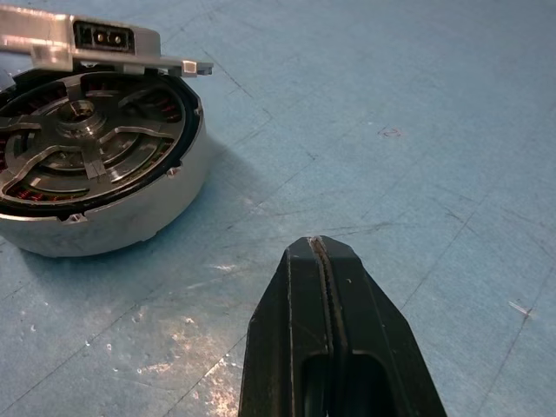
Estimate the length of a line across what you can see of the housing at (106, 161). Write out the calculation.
Actual span ≈ 8.2 cm
Edges: (106, 21), (106, 252)
Span in pixels = 252 − 21 = 231 px
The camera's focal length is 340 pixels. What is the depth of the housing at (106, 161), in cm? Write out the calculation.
Distance = focal length × actual span / span in pixels = 340 × 8.2 / 231 = 12.1 cm
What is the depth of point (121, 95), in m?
0.150
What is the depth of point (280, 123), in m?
0.189
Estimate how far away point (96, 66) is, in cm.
15.5
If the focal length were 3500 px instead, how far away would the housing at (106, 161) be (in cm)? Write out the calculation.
Distance = focal length × actual span / span in pixels = 3500 × 8.2 / 231 = 124.2 cm
